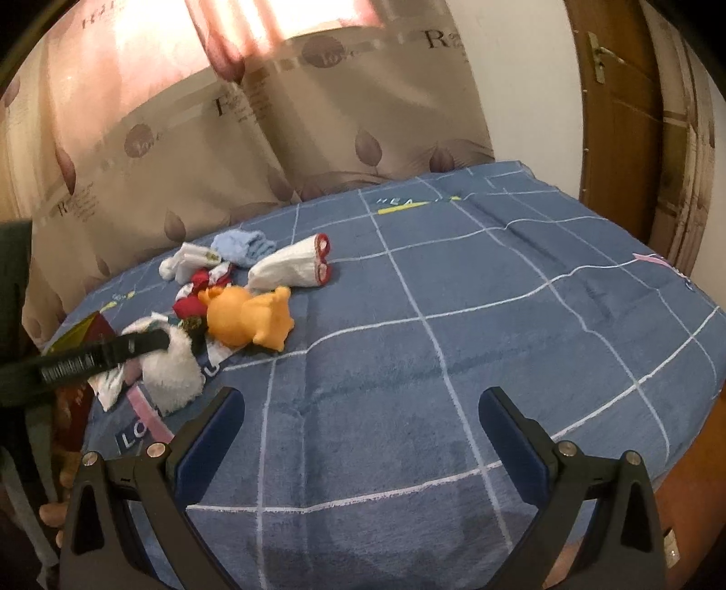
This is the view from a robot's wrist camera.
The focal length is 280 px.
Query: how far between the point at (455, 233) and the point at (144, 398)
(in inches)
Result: 14.9
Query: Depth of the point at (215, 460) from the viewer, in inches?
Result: 2.9
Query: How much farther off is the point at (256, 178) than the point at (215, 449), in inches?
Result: 16.2
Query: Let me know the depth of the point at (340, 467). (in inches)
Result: 5.2
